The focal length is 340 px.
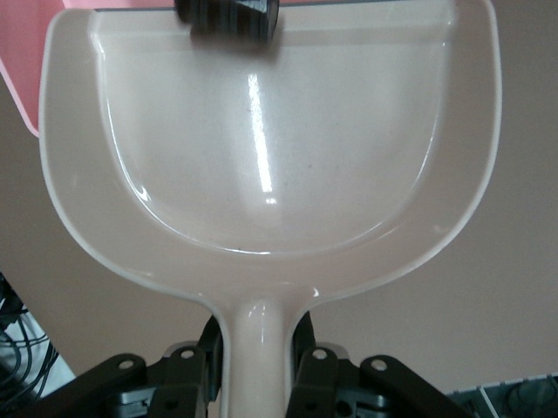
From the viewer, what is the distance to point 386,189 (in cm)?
19.6

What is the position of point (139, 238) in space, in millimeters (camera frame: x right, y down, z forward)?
(-74, 13, 175)

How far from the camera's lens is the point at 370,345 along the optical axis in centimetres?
48.3

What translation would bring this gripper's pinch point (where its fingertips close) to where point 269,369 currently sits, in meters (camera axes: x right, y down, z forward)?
(0.006, -0.001, -0.034)

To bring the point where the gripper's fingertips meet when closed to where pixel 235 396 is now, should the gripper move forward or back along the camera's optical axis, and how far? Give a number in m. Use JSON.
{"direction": "back", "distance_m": 0.037}

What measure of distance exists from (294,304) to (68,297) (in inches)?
15.45

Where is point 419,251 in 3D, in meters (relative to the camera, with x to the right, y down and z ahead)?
(0.060, 0.017, 0.145)

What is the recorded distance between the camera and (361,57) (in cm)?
19.9

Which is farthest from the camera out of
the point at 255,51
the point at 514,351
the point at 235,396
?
the point at 514,351

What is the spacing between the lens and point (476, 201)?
14.7 cm

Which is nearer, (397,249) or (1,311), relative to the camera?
(397,249)

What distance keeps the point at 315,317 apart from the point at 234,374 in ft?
1.123

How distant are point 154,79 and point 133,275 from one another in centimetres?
12.5

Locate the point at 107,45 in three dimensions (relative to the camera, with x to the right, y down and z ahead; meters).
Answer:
(-0.106, -0.102, 0.204)

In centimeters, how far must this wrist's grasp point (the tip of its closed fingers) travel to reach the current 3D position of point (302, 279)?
3.6

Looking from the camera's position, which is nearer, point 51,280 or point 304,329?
point 304,329

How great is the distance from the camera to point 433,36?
0.193 metres

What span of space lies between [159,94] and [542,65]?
0.363 m

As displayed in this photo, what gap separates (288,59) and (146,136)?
0.097m

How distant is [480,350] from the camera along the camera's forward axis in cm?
50.2

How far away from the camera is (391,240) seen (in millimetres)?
174

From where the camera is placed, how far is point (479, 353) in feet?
1.654

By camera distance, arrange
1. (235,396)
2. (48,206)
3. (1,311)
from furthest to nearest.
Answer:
(1,311) → (48,206) → (235,396)

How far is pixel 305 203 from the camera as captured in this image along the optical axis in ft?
0.658

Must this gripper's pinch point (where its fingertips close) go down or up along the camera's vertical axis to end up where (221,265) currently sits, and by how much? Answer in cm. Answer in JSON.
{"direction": "up", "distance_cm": 3.4}

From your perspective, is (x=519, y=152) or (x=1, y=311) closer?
(x=519, y=152)

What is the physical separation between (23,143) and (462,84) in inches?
15.37
